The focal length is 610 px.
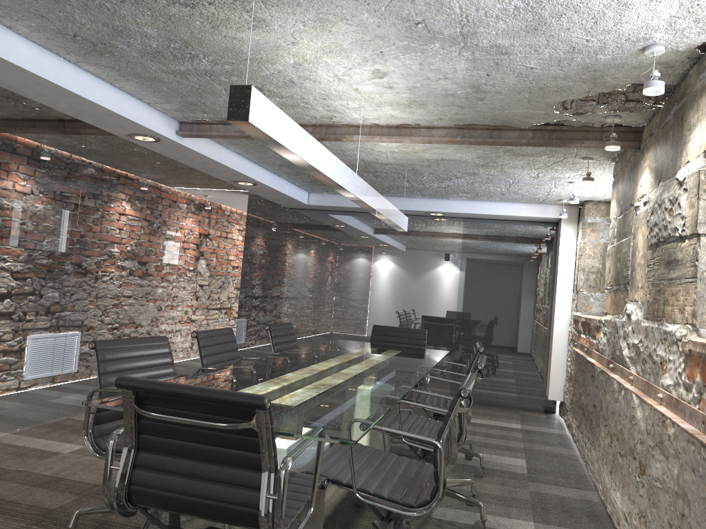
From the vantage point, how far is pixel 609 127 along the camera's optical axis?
342cm

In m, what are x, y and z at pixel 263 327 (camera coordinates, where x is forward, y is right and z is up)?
(7.27, -1.07, -0.75)

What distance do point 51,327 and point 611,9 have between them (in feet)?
13.1

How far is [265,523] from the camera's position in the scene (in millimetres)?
1685

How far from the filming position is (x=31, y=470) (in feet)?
11.0

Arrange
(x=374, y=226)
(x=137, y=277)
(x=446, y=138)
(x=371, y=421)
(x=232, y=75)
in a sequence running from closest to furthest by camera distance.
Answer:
(x=371, y=421) < (x=232, y=75) < (x=446, y=138) < (x=137, y=277) < (x=374, y=226)

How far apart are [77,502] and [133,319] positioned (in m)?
2.51

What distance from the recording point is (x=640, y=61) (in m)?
2.46

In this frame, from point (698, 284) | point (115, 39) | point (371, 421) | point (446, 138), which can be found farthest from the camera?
point (446, 138)

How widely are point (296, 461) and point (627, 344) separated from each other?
1.91m

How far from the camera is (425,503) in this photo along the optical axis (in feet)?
6.86

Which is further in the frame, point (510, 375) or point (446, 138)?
point (510, 375)

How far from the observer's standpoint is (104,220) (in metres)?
4.81

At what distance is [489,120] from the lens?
3.45m

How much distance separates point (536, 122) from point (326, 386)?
1900 millimetres

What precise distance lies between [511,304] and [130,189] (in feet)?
13.1

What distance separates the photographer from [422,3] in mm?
2122

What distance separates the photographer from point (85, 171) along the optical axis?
4.56 meters

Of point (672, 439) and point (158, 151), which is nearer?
point (672, 439)

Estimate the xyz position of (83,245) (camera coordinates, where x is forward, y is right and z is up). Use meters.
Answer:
(4.60, -2.03, 0.14)

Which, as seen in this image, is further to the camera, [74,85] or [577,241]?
[577,241]

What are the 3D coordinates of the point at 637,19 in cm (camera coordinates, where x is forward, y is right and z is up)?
(210, 98, 84)

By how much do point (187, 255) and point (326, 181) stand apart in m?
3.62
